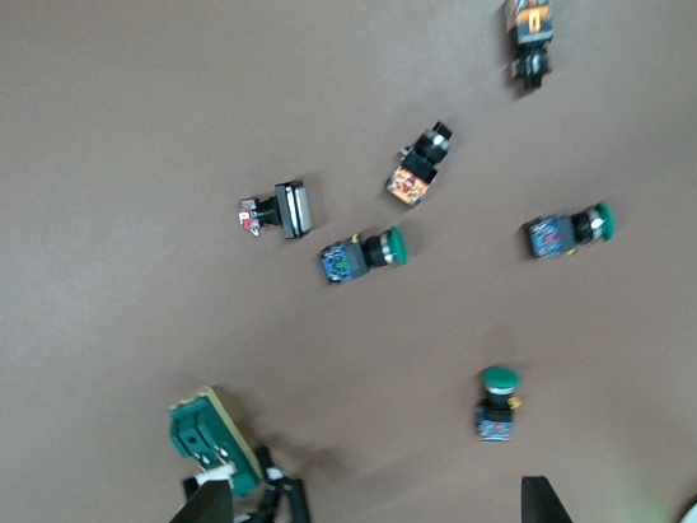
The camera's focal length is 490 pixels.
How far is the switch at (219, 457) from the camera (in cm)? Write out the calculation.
True size: about 12.5 cm
Edge pixels: (182, 399), (244, 496)
Apparent size = sqrt((244 - 182)^2 + (496 - 399)^2) = 115 px
Depth = focal length * true size / apparent size = 490 * 12.5 / 115 = 53.3 cm
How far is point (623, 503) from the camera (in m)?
0.602
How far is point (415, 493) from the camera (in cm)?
58.3
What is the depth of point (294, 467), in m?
0.565
